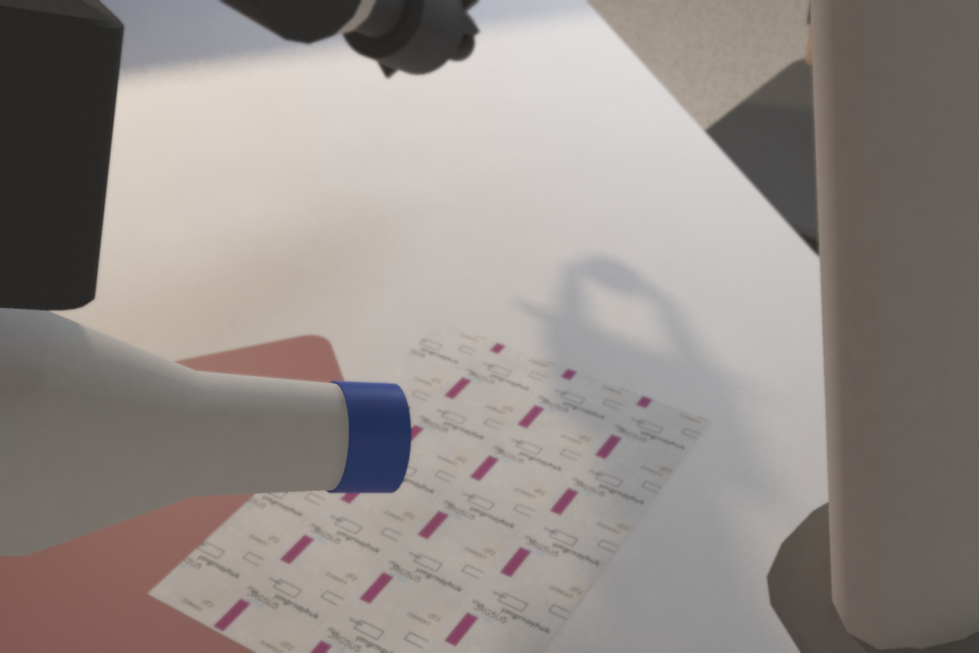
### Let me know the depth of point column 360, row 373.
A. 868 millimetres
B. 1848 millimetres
A. 868 millimetres

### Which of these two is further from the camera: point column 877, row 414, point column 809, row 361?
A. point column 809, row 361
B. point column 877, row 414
A. point column 809, row 361

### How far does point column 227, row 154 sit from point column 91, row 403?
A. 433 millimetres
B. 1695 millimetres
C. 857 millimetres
C. 857 millimetres

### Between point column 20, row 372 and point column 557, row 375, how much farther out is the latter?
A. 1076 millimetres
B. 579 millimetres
B. 579 millimetres

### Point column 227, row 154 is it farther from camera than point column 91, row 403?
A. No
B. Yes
B. Yes

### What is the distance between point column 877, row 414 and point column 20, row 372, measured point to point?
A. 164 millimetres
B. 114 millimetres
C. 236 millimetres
C. 236 millimetres

